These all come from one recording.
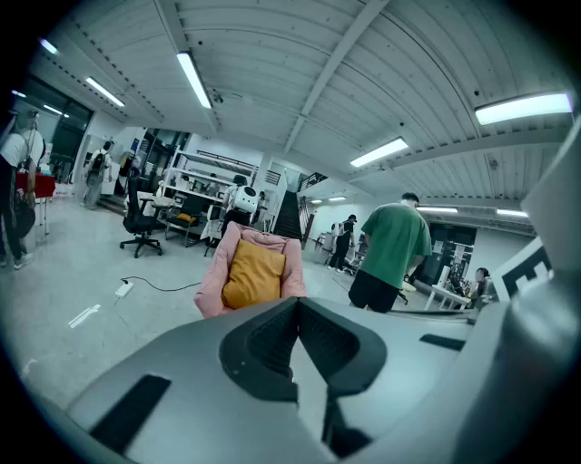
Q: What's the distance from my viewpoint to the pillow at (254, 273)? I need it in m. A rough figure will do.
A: about 0.8 m
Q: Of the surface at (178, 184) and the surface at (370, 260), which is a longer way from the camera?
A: the surface at (178, 184)
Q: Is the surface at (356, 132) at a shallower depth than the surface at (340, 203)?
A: yes
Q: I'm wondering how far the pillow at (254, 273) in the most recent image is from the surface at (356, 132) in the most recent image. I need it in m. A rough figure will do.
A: about 2.8 m
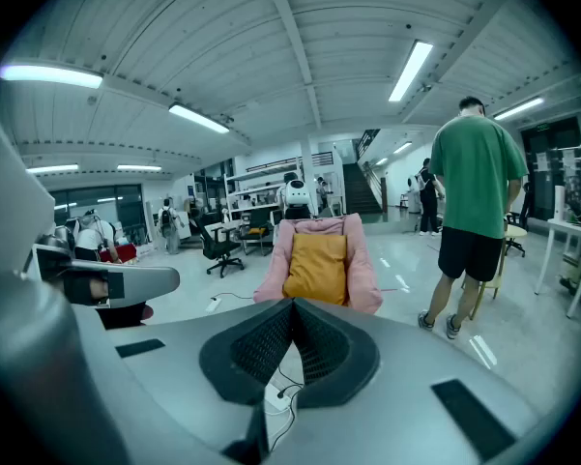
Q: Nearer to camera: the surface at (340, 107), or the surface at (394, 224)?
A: the surface at (340, 107)
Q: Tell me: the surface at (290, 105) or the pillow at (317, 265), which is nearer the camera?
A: the pillow at (317, 265)
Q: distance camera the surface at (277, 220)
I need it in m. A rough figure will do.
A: about 2.5 m
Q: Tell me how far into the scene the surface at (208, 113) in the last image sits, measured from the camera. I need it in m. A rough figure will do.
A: about 2.0 m
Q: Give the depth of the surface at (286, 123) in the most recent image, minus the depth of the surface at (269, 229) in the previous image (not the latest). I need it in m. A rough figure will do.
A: -2.1 m
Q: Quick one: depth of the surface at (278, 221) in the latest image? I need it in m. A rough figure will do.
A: about 2.5 m
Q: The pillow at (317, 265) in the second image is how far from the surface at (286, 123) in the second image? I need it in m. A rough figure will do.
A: about 3.4 m
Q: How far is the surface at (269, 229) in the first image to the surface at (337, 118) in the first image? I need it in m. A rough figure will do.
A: about 4.0 m
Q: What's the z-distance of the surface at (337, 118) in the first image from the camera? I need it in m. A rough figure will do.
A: about 1.8 m
